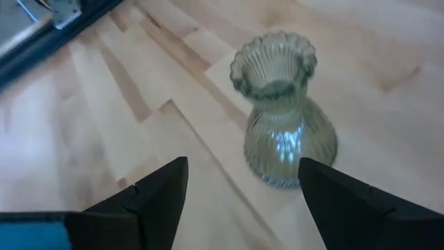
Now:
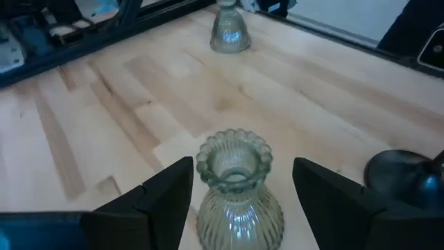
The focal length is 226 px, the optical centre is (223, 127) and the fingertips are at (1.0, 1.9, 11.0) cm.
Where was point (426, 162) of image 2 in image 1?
out of view
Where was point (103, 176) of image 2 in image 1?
[164, 100]
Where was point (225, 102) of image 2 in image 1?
[275, 15]
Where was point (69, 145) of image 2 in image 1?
[131, 78]
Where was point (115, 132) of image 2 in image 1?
[168, 61]
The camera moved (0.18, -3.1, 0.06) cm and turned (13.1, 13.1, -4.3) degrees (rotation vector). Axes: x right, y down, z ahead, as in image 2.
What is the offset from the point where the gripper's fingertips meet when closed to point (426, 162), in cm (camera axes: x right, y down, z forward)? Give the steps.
In image 1: out of view, so can't triangulate
Estimated depth: about 16.7 cm
Right of the camera: about 15.2 cm
Down from the camera: about 2.7 cm
From the fingertips = (right, down, depth) - fingertips = (15.2, 2.7, 16.7) - (1.0, 1.9, 11.0) = (14.2, 0.8, 5.7) cm
Between the fingers? no
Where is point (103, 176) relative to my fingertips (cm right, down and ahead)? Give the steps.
In image 1: (164, 100)
Lens distortion: small
With the camera's turn undone = (164, 100) rotated by (-13.1, -13.1, 4.3) degrees = (105, 145)
Parallax in y = 145 - 176 = -31 px
Pixels from centre = 145 - 127 = 18 px
Depth = (focal length * move down - pixels from centre * move ahead) / parallax = (226 * (-3.1) - 18 * 0.06) / (-31) = (-700.6 - 1.08) / (-31) = -701.68 / (-31) = 22.6 cm
Right of the camera: about -12.2 cm
Down from the camera: about 5.0 cm
From the fingertips = (right, down, depth) - fingertips = (-12.2, 5.0, 22.6) - (1.0, 1.9, 11.0) = (-13.2, 3.1, 11.6) cm
Between the fingers? no
